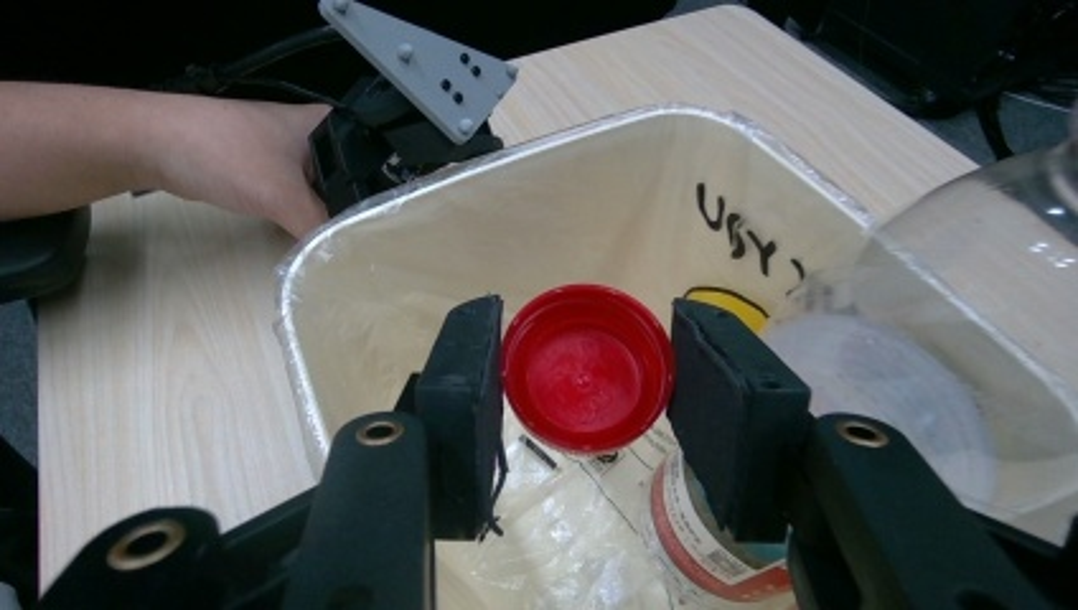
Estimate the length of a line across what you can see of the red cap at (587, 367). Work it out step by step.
True span ≈ 2.8 cm
Endpoints: (587, 285), (587, 453)
Span in pixels = 453 - 285 = 168 px
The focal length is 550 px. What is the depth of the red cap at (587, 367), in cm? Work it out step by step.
Distance = focal length · true span / span in pixels = 550 · 2.8 / 168 = 9.2 cm
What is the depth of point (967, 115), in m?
1.470
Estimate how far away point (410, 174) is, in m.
0.271
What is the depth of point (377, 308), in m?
0.180
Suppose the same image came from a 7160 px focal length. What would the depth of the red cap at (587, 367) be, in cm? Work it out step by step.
Distance = focal length · true span / span in pixels = 7160 · 2.8 / 168 = 119.3 cm
